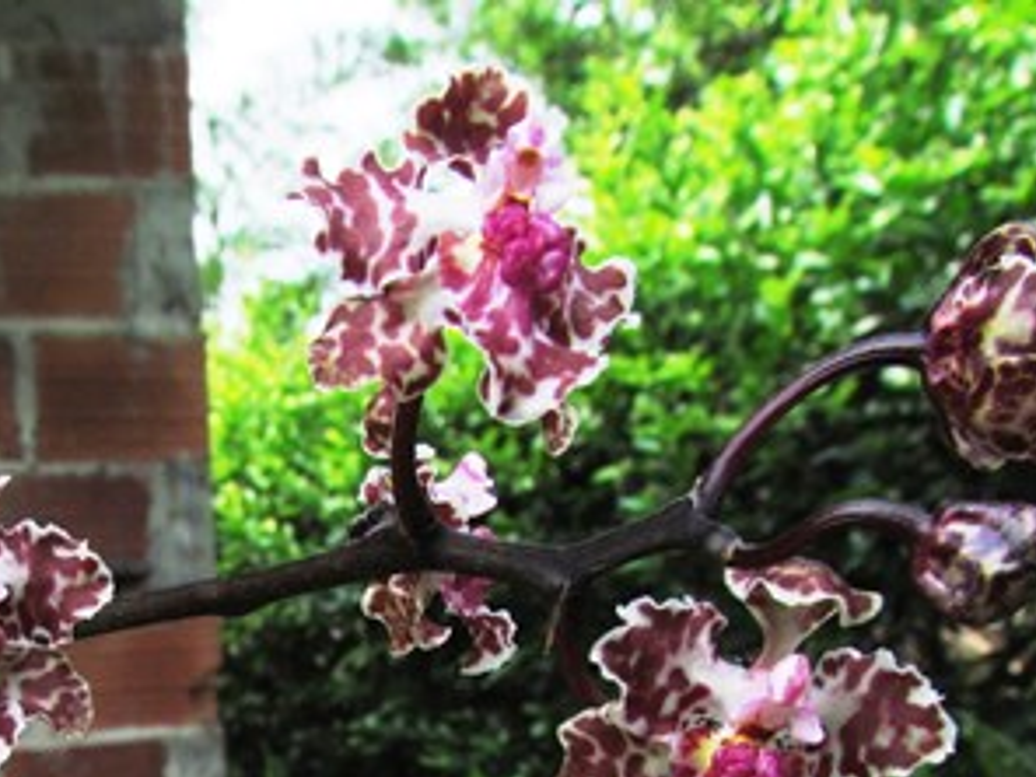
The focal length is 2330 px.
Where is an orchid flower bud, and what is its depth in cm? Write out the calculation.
Pixel: (1013, 355)
Opposite edges: (1006, 225), (1016, 460)
Apparent size = √((1016 − 1006)² + (460 − 225)²) = 235 px
True size ≈ 2.2 cm
Distance from the camera = focal length × true size ÷ apparent size = 2330 × 2.2 ÷ 235 = 21.8 cm
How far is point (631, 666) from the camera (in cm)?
23.3
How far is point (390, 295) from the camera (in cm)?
22.3
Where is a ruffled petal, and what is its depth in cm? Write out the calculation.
Pixel: (876, 719)
Opposite edges: (817, 670), (939, 761)
Apparent size = √((939 − 817)² + (761 − 670)²) = 152 px
True size ≈ 1.5 cm
Distance from the camera = focal length × true size ÷ apparent size = 2330 × 1.5 ÷ 152 = 23.0 cm
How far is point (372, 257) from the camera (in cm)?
22.5
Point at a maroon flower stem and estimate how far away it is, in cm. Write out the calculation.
Pixel: (425, 554)
Opposite edges: (75, 631), (726, 533)
Apparent size = √((726 − 75)² + (631 − 533)²) = 658 px
True size ≈ 6.5 cm
Distance from the camera = focal length × true size ÷ apparent size = 2330 × 6.5 ÷ 658 = 23.0 cm
